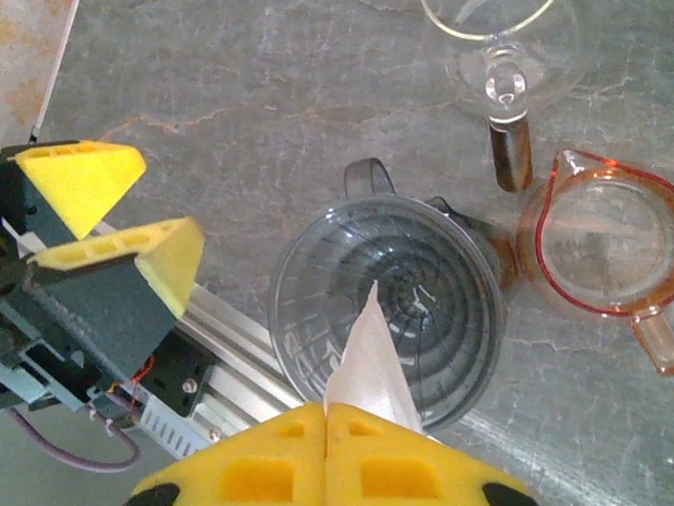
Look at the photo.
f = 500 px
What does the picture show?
A robot gripper with yellow fingers holds a white, pointed filter-like piece above a grey dripper, with glassware nearby.
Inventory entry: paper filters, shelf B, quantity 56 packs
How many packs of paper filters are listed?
56 packs
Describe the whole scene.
A yellow gripper holds a white, pointed piece that looks like a paper filter over a smoke-grey ribbed dripper on a grey, veined surface. Clear and orange-tinted glassware sits to the right. On the left is another robot gripper with yellow fingers, beside a metal rail.
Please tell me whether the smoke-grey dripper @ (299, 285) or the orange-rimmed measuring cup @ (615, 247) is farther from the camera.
orange-rimmed measuring cup
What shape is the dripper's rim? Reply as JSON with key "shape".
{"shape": "round"}
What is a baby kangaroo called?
A joey
